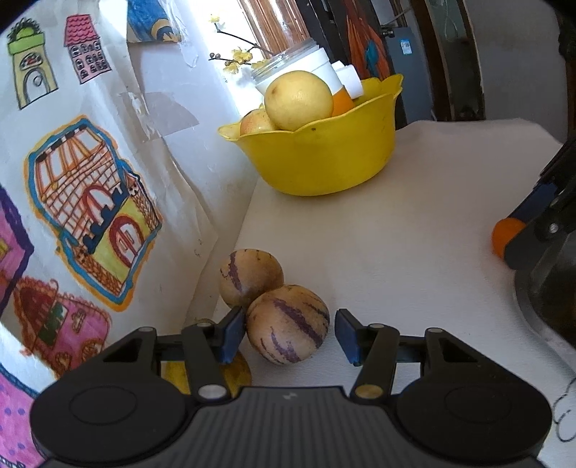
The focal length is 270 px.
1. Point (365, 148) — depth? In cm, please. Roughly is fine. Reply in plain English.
Point (365, 148) lies at roughly 23 cm from the camera.
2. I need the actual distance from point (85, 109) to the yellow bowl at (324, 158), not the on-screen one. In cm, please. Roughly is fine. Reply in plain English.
The direct distance between point (85, 109) and the yellow bowl at (324, 158) works out to 20 cm.
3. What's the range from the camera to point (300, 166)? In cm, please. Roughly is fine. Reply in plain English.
In camera coordinates, point (300, 166) has a depth of 24 cm.
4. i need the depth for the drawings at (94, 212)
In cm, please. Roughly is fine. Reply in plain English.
Looking through the camera, the drawings at (94, 212) is about 12 cm away.
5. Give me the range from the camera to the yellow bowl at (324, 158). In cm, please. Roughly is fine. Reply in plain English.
Measured from the camera, the yellow bowl at (324, 158) is 23 cm away.
